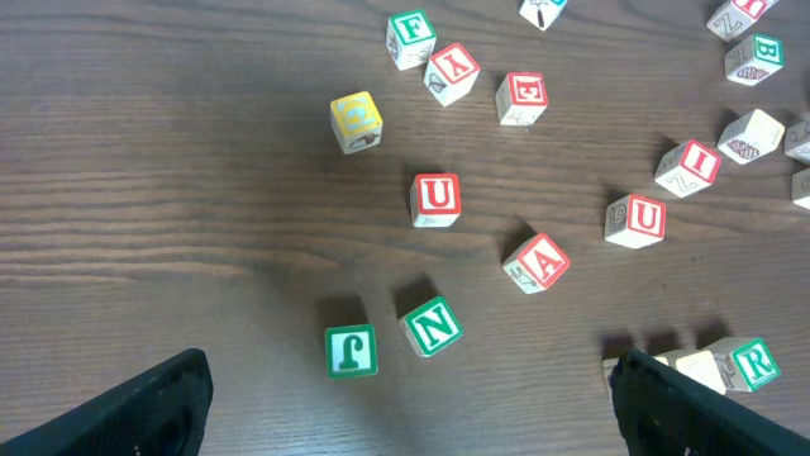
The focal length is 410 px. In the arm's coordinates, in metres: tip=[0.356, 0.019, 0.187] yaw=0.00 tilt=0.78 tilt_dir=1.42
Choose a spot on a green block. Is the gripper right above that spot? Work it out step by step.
Green block: at (349, 340)
Spot straight below the gripper: (365, 367)
Offset right in the image ≈ -0.010 m
Offset up in the image ≈ 0.016 m
Image right, in the arm's axes = (cos(yaw), sin(yaw)) = (cos(0.00), sin(0.00)) = (1.000, 0.000)
Image up, in the arm's axes = (-sin(yaw), cos(yaw)) = (0.000, 1.000)
Move = offset right · image right + offset up · image up = -0.010 · (1.000, 0.000) + 0.016 · (0.000, 1.000) = (-0.010, 0.016) m
Goal = tip + move = (0.356, 0.019) + (-0.010, 0.016) = (0.346, 0.035) m
Distance to move = √((-0.010)² + 0.016²) = 0.019 m
Lined up (within 0.02 m)? 0.019 < 0.02, so yes
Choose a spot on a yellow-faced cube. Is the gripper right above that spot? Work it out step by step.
Yellow-faced cube: at (352, 109)
Spot straight below the gripper: (365, 367)
Offset right in the image ≈ -0.017 m
Offset up in the image ≈ 0.176 m
Image right, in the arm's axes = (cos(yaw), sin(yaw)) = (cos(0.00), sin(0.00)) = (1.000, 0.000)
Image up, in the arm's axes = (-sin(yaw), cos(yaw)) = (0.000, 1.000)
Move = offset right · image right + offset up · image up = -0.017 · (1.000, 0.000) + 0.176 · (0.000, 1.000) = (-0.017, 0.176) m
Goal = tip + move = (0.356, 0.019) + (-0.017, 0.176) = (0.339, 0.195) m
Distance to move = √((-0.017)² + 0.176²) = 0.177 m
Lined up (within 0.02 m)? 0.177 ≥ 0.02, so no
